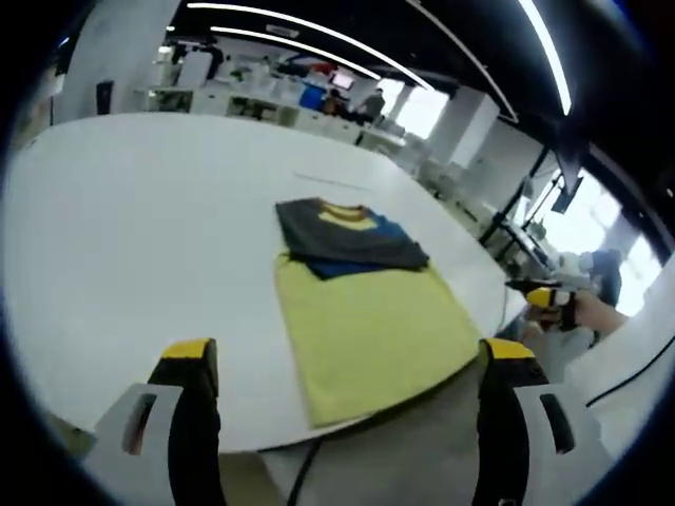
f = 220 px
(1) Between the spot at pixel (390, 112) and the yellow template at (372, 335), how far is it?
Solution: roughly 840 cm
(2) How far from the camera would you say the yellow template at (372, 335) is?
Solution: The camera is 29 cm from the yellow template at (372, 335).
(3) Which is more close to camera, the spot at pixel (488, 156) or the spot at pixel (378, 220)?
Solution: The spot at pixel (378, 220) is nearer.
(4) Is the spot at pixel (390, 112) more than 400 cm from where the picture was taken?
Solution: Yes.
